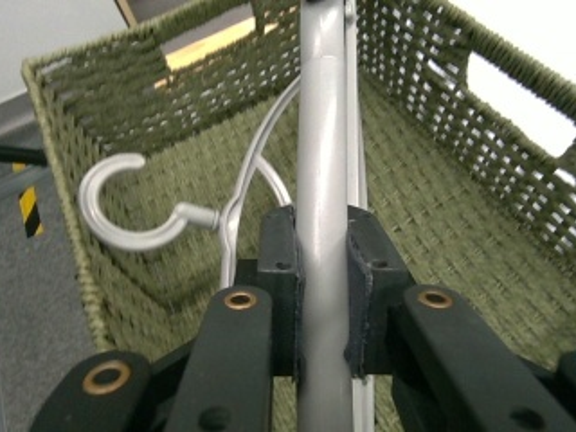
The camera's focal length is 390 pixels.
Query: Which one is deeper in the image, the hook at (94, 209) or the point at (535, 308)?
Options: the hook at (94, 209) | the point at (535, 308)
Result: the point at (535, 308)
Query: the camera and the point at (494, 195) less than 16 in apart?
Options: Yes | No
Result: Yes
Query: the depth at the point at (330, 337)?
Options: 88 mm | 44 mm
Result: 88 mm
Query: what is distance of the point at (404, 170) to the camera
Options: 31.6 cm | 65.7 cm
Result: 31.6 cm
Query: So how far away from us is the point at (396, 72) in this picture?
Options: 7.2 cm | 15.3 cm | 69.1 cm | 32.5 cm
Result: 32.5 cm
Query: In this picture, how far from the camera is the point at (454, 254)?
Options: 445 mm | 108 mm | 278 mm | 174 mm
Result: 278 mm
